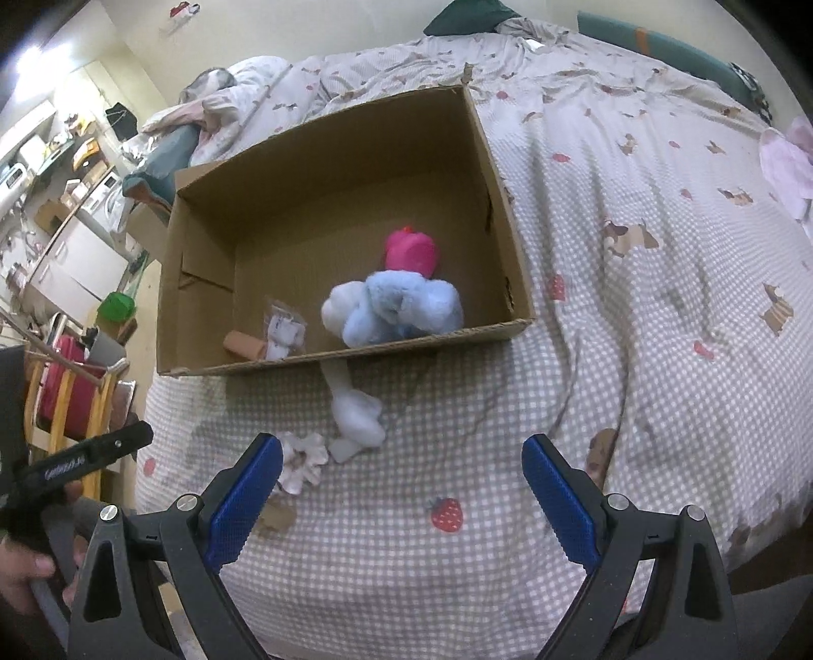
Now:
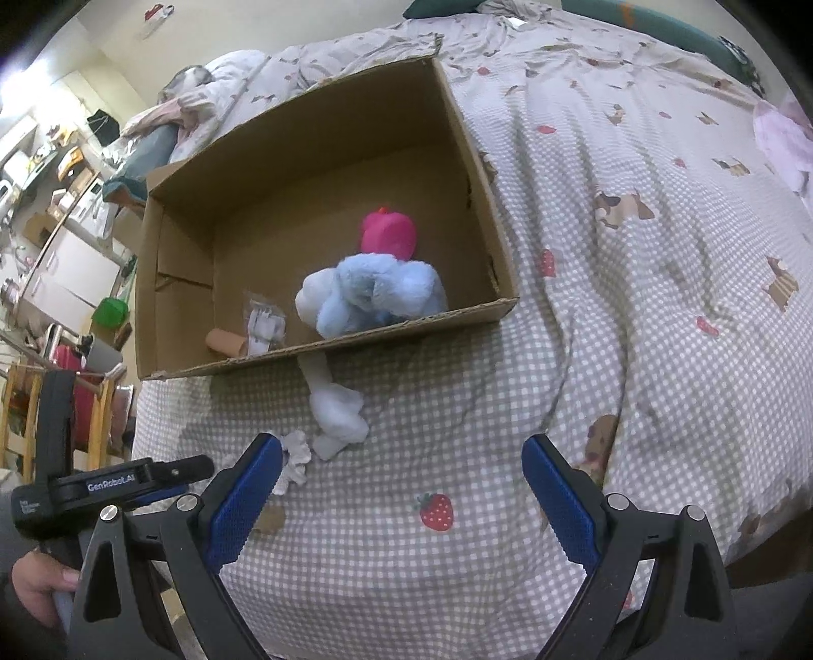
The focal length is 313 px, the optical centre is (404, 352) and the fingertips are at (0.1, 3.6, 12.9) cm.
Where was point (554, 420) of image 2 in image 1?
[559, 432]
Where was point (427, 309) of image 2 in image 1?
[447, 325]
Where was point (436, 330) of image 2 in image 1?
[451, 345]
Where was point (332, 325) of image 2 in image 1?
[358, 335]
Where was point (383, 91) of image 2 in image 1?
[414, 116]
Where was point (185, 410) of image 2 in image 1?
[199, 409]
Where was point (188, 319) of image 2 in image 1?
[209, 320]
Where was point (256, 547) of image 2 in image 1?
[266, 545]
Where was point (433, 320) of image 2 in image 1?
[454, 335]
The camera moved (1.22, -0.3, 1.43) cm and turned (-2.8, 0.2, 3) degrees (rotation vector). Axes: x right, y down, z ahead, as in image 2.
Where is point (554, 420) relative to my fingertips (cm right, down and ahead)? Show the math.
Match in image 1: (559, 432)
Lens distortion: too large to triangulate
Depth ≈ 16.0 cm
Right of the camera ≈ 8.5 cm
Down from the camera ≈ 3.9 cm
Offset = (right, down, depth) - fingertips = (8.5, 3.9, 16.0) - (0.1, 3.6, 12.9) = (8.4, 0.3, 3.1) cm
Between the fingers? no
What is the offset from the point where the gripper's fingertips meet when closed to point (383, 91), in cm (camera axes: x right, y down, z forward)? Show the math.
Match in image 1: (414, 116)
Lens distortion: too large to triangulate
Depth ≈ 16.9 cm
Right of the camera ≈ -1.5 cm
Down from the camera ≈ -19.0 cm
Offset = (right, down, depth) - fingertips = (-1.5, -19.0, 16.9) - (0.1, 3.6, 12.9) = (-1.6, -22.6, 4.0) cm
Between the fingers? no
